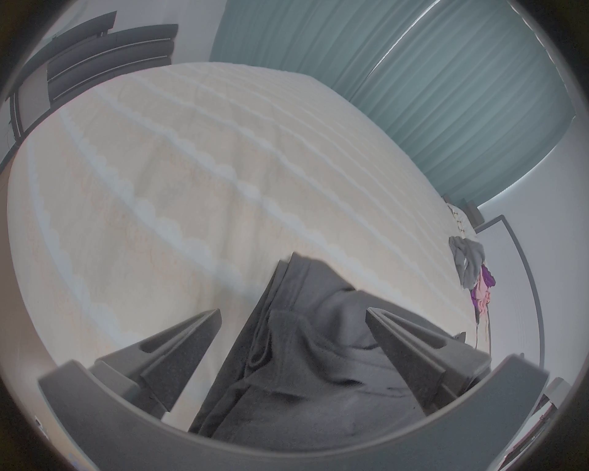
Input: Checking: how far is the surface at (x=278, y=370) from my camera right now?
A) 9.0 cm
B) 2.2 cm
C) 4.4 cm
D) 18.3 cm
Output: A
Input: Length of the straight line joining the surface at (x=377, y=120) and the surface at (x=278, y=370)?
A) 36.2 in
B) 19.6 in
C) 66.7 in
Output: C
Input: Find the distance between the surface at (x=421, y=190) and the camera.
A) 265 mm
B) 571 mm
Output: B
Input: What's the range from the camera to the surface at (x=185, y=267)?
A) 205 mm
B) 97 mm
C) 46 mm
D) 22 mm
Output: B
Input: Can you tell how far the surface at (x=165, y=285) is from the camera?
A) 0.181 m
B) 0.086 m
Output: B
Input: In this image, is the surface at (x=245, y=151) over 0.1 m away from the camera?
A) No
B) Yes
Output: B
